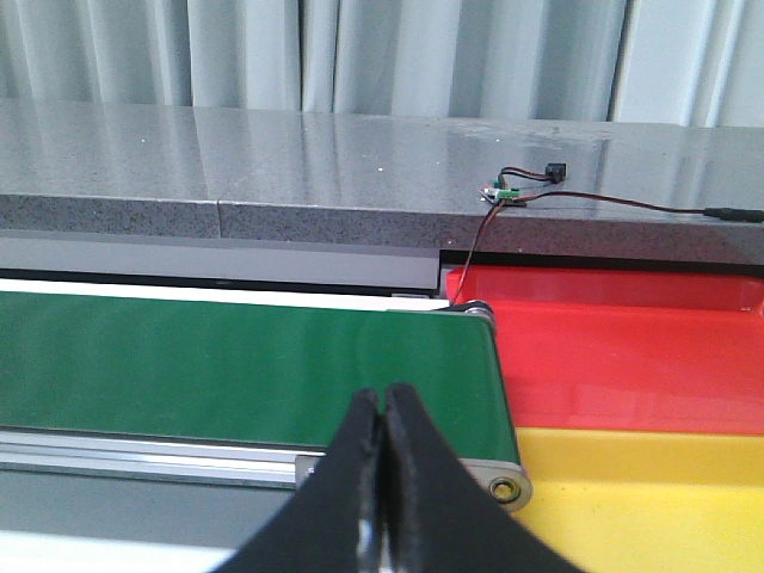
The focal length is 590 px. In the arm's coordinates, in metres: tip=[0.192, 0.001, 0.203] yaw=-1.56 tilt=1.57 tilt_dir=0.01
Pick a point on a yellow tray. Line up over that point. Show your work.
Yellow tray: at (640, 501)
Spot straight below the gripper: below the image
Gap right in the image ≈ 0.150 m
Gap up in the image ≈ 0.185 m
Image right, in the arm's axes = (cos(yaw), sin(yaw)) = (cos(-1.56), sin(-1.56)) = (0.011, -1.000)
Image up, in the arm's axes = (-sin(yaw), cos(yaw)) = (1.000, 0.011)
Move = gap right × image right + gap up × image up = 0.150 × (0.011, -1.000) + 0.185 × (1.000, 0.011) = (0.187, -0.148) m
New position = tip + move = (0.192, 0.001) + (0.187, -0.148) = (0.379, -0.147) m
Distance to move = √(0.187² + (-0.148)²) = 0.238 m
Already lined up (within 0.02 m)? 0.238 ≥ 0.02, so no
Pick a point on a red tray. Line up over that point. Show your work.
Red tray: at (605, 349)
Spot straight below the gripper: below the image
Gap right in the image ≈ 0.192 m
Gap up in the image ≈ 0.364 m
Image right, in the arm's axes = (cos(yaw), sin(yaw)) = (cos(-1.56), sin(-1.56)) = (0.011, -1.000)
Image up, in the arm's axes = (-sin(yaw), cos(yaw)) = (1.000, 0.011)
Move = gap right × image right + gap up × image up = 0.192 × (0.011, -1.000) + 0.364 × (1.000, 0.011) = (0.366, -0.188) m
New position = tip + move = (0.192, 0.001) + (0.366, -0.188) = (0.558, -0.187) m
Distance to move = √(0.366² + (-0.188)²) = 0.411 m
Already lined up (within 0.02 m)? 0.411 ≥ 0.02, so no
